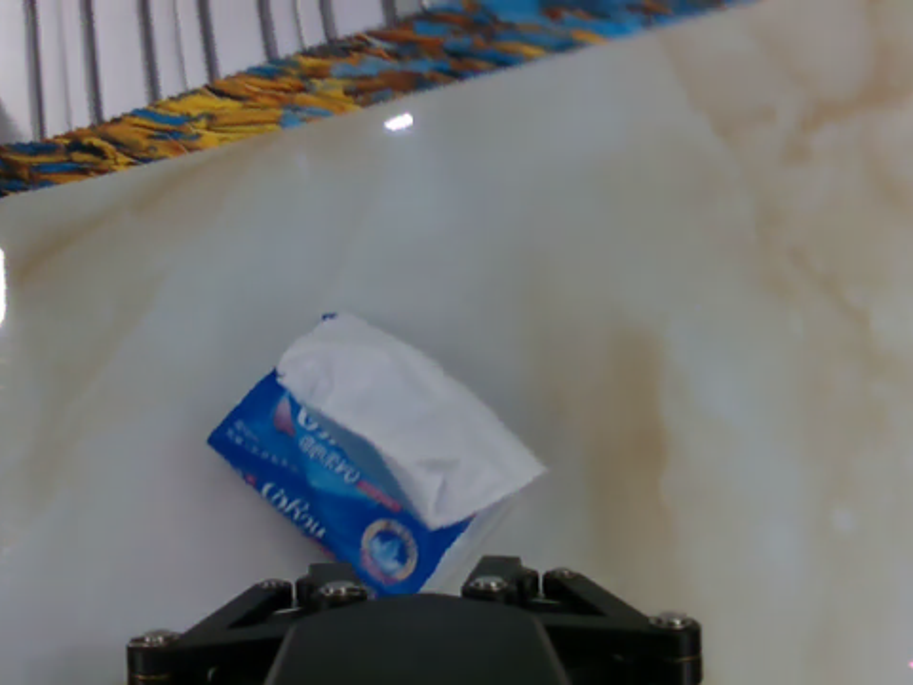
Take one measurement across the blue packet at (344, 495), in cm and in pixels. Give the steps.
Physical size ≈ 13.3 cm
Edges: (228, 416), (446, 565)
Size in the image = √((446 - 228)² + (565 - 416)²) = 264 px
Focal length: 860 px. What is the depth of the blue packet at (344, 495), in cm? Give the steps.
Depth = focal length · physical size / size in the image = 860 · 13.3 / 264 = 43.3 cm
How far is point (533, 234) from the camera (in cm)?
49.1
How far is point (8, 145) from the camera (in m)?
0.545
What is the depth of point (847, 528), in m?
0.433
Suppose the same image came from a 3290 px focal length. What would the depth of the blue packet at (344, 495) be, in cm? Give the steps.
Depth = focal length · physical size / size in the image = 3290 · 13.3 / 264 = 165.7 cm
